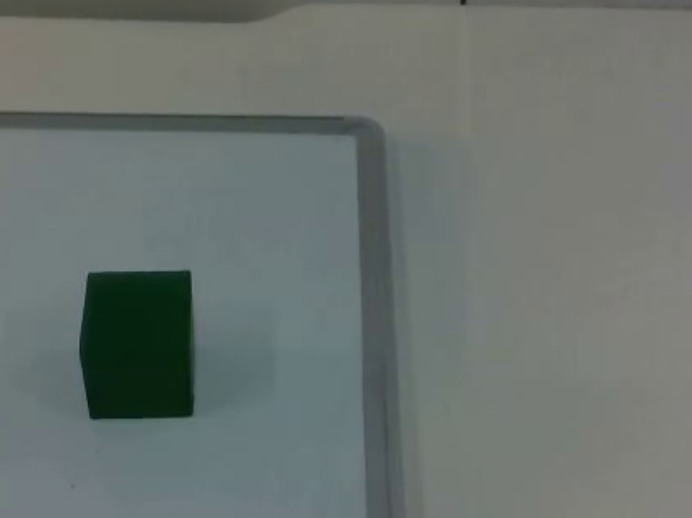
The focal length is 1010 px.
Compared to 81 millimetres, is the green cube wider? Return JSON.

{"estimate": false}

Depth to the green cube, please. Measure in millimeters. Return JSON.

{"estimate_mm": 434}

